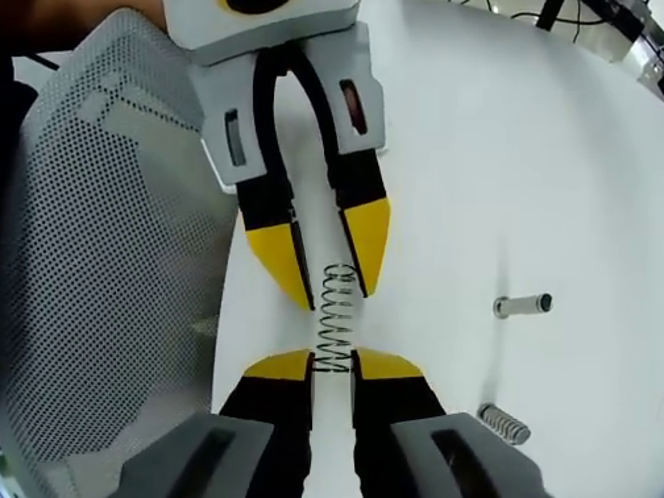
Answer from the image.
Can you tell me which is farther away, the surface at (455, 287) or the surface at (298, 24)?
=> the surface at (455, 287)
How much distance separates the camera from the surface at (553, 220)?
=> 7.4 inches
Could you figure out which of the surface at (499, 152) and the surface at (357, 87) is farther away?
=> the surface at (499, 152)
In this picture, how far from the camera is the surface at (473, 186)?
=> 7.9 inches
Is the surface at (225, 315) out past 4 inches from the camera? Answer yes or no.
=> yes
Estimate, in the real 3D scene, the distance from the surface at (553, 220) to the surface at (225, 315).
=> 11.2 inches
